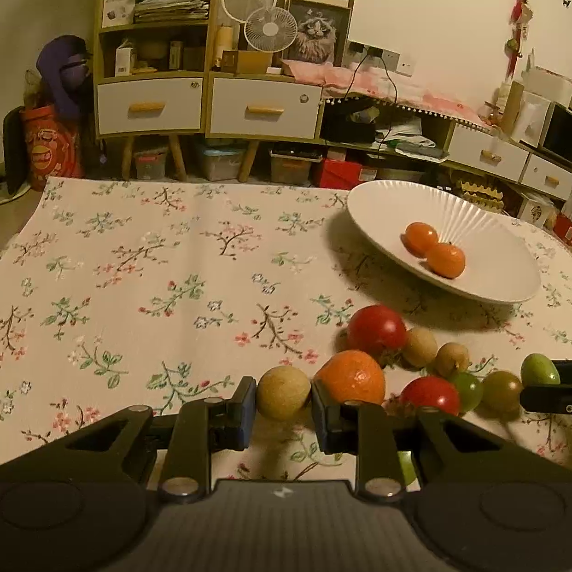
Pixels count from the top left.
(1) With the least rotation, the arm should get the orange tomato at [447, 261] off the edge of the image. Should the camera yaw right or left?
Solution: left
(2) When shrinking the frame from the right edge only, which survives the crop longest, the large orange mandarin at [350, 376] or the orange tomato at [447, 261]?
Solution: the large orange mandarin
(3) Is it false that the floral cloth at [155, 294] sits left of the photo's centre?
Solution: no
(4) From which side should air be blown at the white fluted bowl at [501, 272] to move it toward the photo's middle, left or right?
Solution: right
